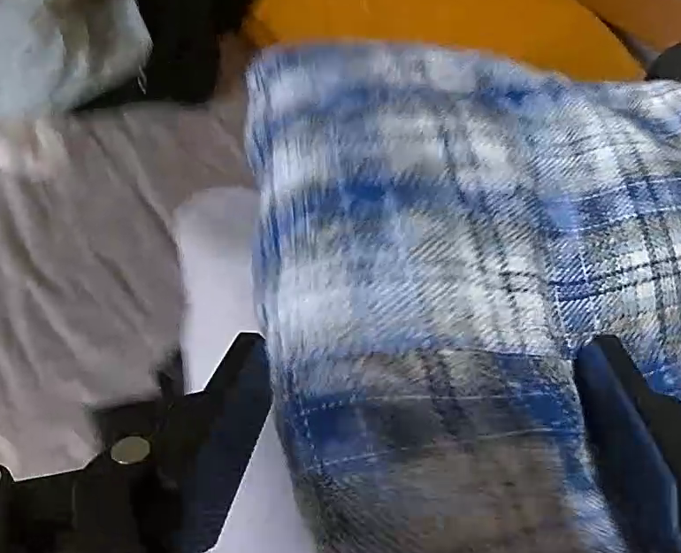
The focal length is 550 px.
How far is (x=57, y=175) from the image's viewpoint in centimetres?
40.2

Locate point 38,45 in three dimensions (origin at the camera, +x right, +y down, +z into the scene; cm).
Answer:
(-28.9, -19.8, 41.5)

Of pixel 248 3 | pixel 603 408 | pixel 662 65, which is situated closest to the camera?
pixel 603 408

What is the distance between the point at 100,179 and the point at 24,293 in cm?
13.2

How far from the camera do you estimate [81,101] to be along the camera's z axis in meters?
0.471

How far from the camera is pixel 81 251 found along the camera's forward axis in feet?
1.173

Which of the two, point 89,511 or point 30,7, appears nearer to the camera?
point 89,511

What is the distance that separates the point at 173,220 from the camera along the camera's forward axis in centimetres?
40.4

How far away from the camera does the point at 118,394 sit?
0.290 meters

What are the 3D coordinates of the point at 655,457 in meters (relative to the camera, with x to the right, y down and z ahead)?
(0.045, 0.029, 0.068)

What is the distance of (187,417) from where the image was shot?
88 millimetres

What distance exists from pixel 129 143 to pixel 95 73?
95mm

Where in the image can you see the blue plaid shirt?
(513, 247)

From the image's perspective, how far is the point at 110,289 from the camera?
34.1cm

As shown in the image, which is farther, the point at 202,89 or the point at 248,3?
the point at 248,3

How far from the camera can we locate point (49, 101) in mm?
445

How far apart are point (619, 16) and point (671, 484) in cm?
56.9

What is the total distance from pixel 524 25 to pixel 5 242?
47.3 centimetres
